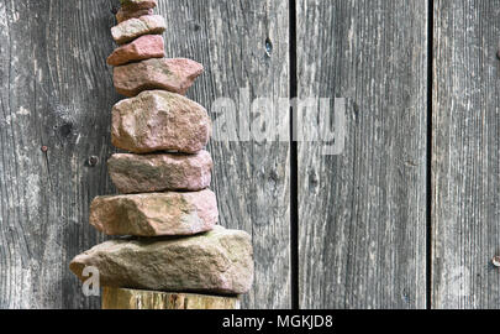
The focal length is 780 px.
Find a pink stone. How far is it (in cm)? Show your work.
Pixel: (154, 213)
Edge pixels: (89, 215), (217, 212)
Size in pixels = sqrt((217 - 89)^2 + (215 - 212)^2) = 128 px
Real size ≈ 15.1 cm
Distance from the camera = focal length * real size / size in pixels = 780 * 15.1 / 128 = 92.0 cm
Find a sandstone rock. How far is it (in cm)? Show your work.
Pixel: (174, 262)
Edge pixels: (69, 265), (252, 262)
Size in pixels = sqrt((252 - 69)^2 + (265 - 262)^2) = 183 px
Real size ≈ 21.4 cm
Distance from the camera = focal length * real size / size in pixels = 780 * 21.4 / 183 = 91.2 cm
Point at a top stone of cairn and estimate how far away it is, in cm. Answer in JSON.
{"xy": [135, 1], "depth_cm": 94.1}
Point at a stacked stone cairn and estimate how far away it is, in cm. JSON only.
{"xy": [161, 176], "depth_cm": 92.0}
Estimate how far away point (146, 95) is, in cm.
92.3
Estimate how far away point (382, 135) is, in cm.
102.7
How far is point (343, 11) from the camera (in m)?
1.021
